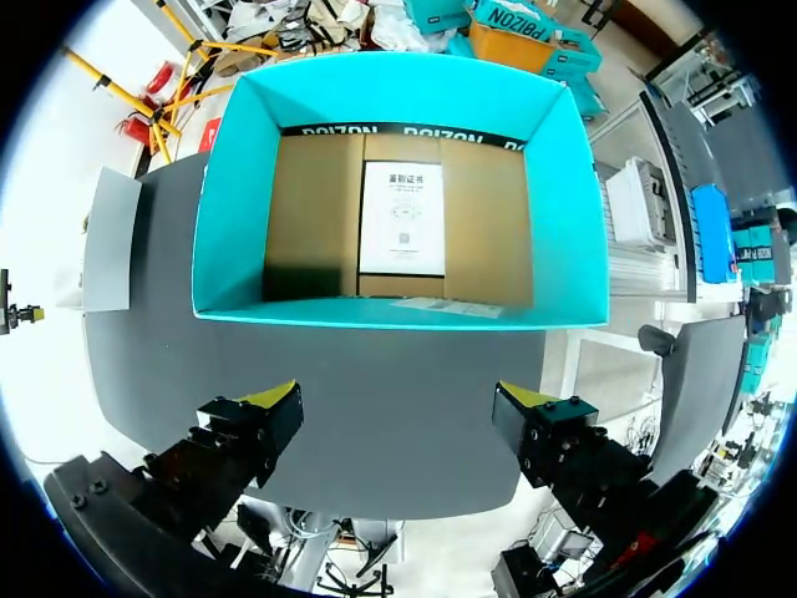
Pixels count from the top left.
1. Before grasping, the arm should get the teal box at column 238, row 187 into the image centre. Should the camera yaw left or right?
Left.
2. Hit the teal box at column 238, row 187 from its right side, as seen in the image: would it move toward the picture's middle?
No.
